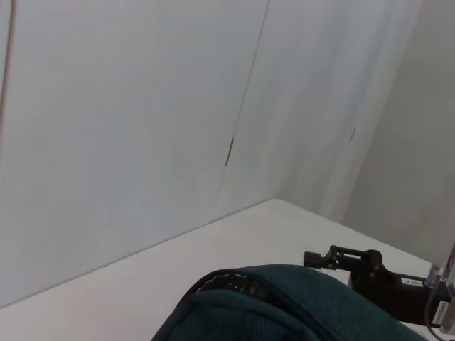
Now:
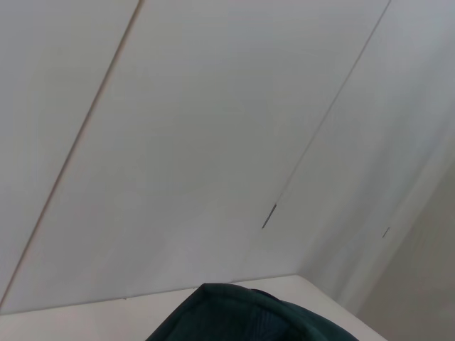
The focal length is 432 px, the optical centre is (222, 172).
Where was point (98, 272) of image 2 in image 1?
[70, 250]
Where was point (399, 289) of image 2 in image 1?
[377, 184]
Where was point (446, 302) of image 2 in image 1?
[422, 185]
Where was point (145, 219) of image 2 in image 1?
[101, 189]
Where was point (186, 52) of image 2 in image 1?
[87, 14]
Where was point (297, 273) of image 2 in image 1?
[274, 196]
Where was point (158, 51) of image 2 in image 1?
[55, 21]
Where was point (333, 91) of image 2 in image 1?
[260, 13]
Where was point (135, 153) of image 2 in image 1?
[67, 130]
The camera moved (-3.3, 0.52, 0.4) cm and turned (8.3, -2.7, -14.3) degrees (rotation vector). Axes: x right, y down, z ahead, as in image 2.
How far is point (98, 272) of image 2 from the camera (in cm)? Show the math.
In image 1: (70, 250)
Lens distortion: small
Without the rotation = (70, 250) rotated by (-8.3, 2.7, 14.3) degrees = (66, 276)
Disparity in x = 66 − 98 = -32 px
Pixels from centre = 66 − 222 = -156 px
Depth = (focal length × move right − pixels from centre × move ahead) / disparity = (432 × (-3.3) − (-156) × 0.4) / (-32) = (-1425.6 − (-62.4)) / (-32) = -1363.2 / (-32) = 42.6 cm
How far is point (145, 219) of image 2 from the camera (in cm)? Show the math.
In image 1: (101, 189)
Lens distortion: small
Without the rotation = (101, 189) rotated by (-8.3, 2.7, 14.3) degrees = (113, 223)
Disparity in x = 113 − 145 = -32 px
Pixels from centre = 113 − 222 = -109 px
Depth = (focal length × move right − pixels from centre × move ahead) / disparity = (432 × (-3.3) − (-109) × 0.4) / (-32) = (-1425.6 − (-43.6)) / (-32) = -1382 / (-32) = 43.2 cm
